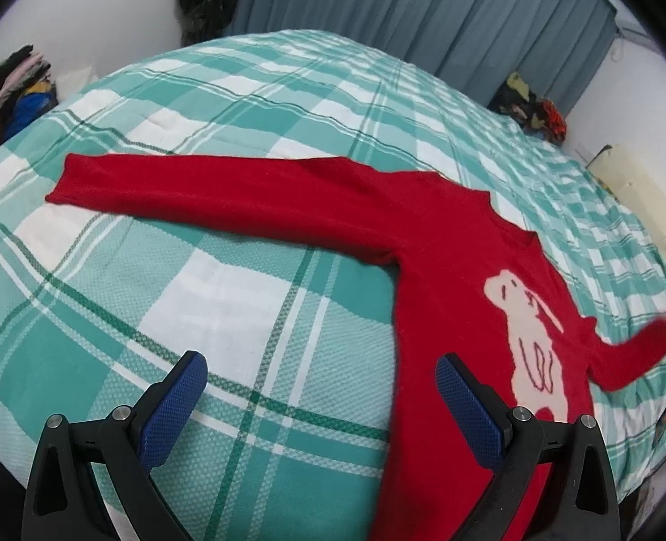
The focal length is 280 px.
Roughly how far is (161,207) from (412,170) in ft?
0.96

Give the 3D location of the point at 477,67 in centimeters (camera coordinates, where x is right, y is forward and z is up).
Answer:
(111.6, 146.7, 152.8)

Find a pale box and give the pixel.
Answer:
(637, 188)

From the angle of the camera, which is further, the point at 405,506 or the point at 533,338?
the point at 533,338

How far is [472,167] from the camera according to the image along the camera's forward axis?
442mm

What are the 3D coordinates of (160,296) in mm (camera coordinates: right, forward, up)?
(-103, 143, -16)

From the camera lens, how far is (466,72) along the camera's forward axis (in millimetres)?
1533

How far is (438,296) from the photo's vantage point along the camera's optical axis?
19.9cm

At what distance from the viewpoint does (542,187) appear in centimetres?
68.7

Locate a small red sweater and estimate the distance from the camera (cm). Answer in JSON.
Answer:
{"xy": [449, 265], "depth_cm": 23.3}

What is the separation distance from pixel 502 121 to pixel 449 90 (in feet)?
1.34

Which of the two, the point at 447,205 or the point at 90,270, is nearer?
the point at 90,270

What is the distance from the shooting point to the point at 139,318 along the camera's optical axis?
5.12 inches

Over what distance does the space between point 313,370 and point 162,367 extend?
0.272ft

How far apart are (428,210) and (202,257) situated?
0.22 meters

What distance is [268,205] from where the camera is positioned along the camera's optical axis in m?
0.20

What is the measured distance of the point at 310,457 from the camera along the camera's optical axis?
0.12 m

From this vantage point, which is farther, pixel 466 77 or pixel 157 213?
pixel 466 77

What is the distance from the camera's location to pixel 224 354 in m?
0.14
